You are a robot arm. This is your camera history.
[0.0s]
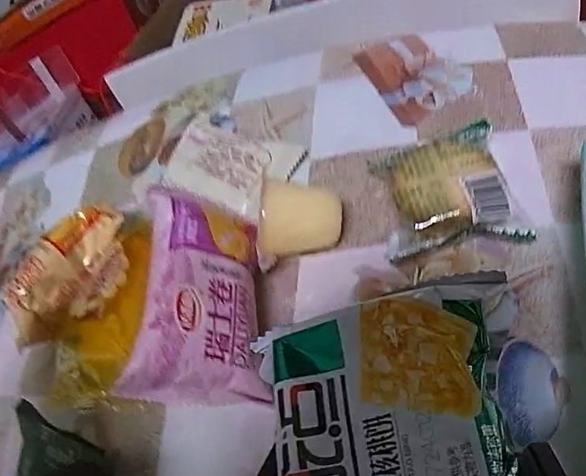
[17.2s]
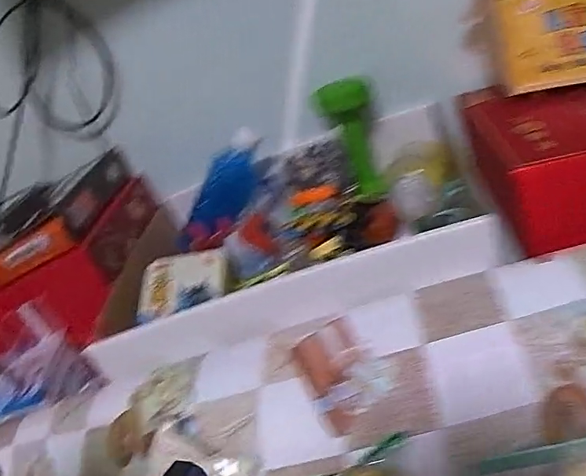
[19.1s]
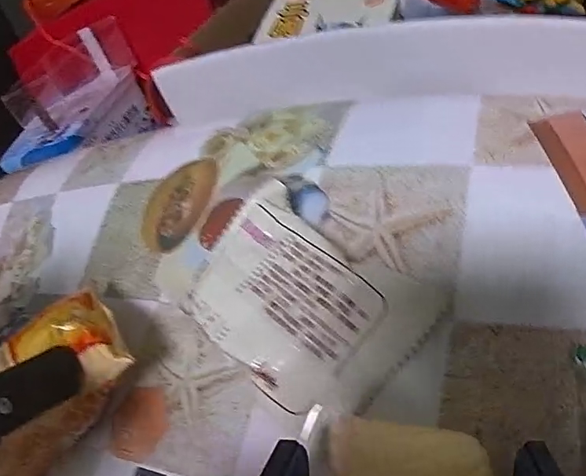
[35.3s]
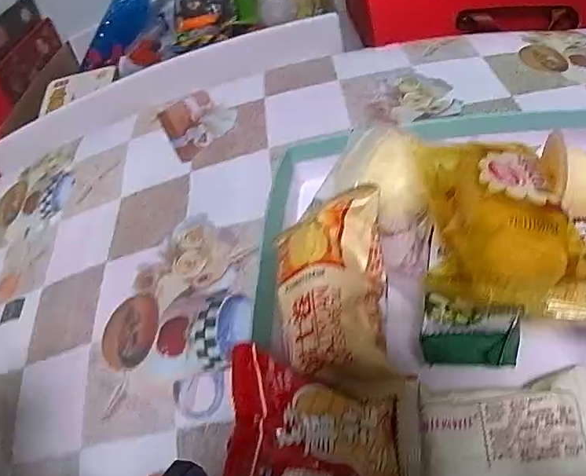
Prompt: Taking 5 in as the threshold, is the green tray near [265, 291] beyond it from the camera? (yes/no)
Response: yes

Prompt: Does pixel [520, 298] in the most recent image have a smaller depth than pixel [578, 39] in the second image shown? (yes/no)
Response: yes

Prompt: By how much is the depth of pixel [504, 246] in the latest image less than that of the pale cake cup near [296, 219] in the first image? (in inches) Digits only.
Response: 2.2

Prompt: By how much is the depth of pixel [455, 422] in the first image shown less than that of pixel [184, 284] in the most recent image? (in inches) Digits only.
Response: 7.8

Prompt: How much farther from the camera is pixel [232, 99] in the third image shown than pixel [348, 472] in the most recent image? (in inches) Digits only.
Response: 6.0

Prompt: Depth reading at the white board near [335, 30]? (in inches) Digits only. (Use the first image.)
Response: 14.0

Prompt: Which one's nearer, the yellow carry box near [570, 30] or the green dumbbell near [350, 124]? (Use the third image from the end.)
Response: yellow carry box

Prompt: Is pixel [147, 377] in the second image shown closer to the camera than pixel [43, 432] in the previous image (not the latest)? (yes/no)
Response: no

